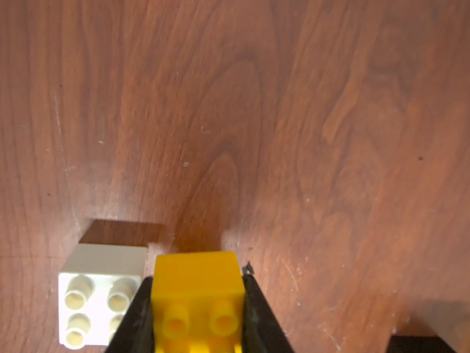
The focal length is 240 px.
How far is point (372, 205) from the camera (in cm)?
12.0
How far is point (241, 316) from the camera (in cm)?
8.0
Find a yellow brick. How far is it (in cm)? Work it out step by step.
Pixel: (197, 296)
Edge pixels: (153, 315), (242, 310)
Span in pixels = √((242 − 153)² + (315 − 310)²) = 89 px
Real span ≈ 2.8 cm
Depth = focal length × real span ÷ span in pixels = 240 × 2.8 ÷ 89 = 7.6 cm
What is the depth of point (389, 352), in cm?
13.8
